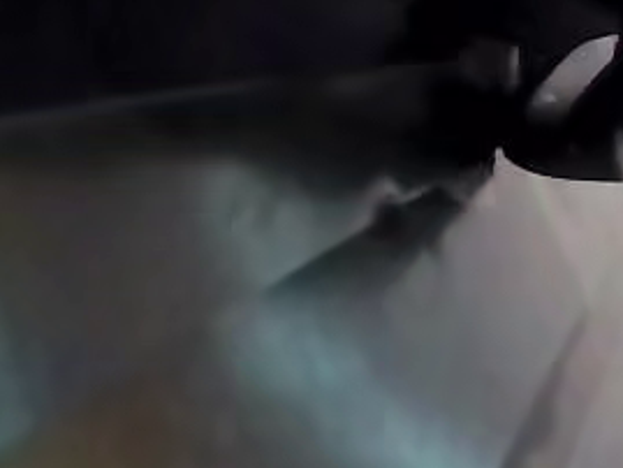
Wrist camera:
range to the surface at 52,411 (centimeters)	5.3
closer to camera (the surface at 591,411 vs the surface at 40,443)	surface at 40,443
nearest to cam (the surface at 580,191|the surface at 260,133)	surface at 260,133
